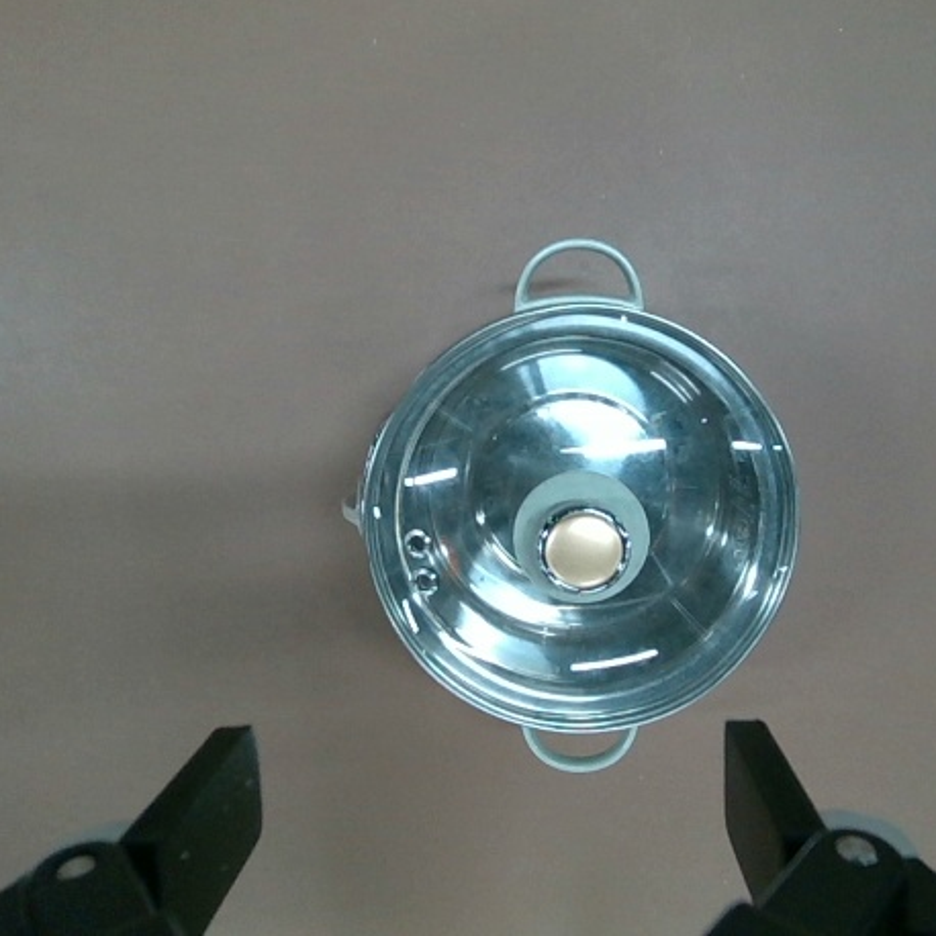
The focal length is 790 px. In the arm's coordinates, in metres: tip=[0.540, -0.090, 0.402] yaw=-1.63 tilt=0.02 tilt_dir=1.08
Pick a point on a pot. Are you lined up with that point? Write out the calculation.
Pot: pixel (573, 507)
Spot straight below the gripper: (529, 516)
Gap right in the picture ≈ 0.022 m
Gap up in the picture ≈ 0.006 m
Picture right, in the arm's axes = (cos(yaw), sin(yaw)) = (cos(-1.63), sin(-1.63)) = (-0.059, -0.998)
Picture up, in the arm's axes = (-sin(yaw), cos(yaw)) = (0.998, -0.059)
Move = gap right * picture right + gap up * picture up = 0.022 * (-0.059, -0.998) + 0.006 * (0.998, -0.059) = (0.005, -0.022) m
Target = tip + move = (0.540, -0.090) + (0.005, -0.022) = (0.545, -0.112) m
Distance to move = sqrt(0.005^2 + (-0.022)^2) = 0.023 m
Lined up (within 0.02 m)? 0.023 >= 0.02, so no
